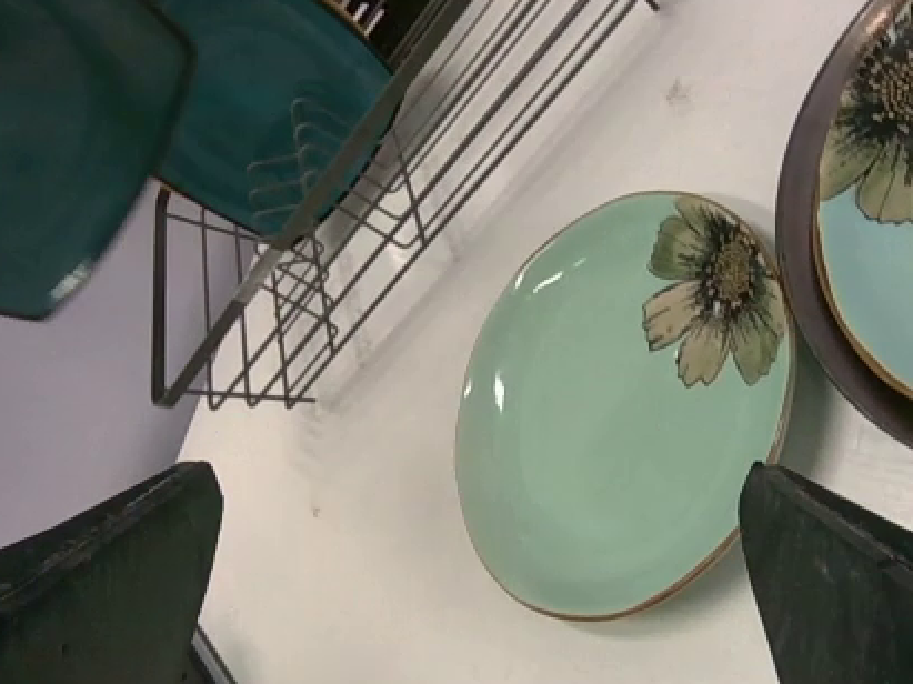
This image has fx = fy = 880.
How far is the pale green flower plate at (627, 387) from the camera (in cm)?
39.0
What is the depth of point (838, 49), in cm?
33.0
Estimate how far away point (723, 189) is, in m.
0.398
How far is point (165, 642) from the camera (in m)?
0.124
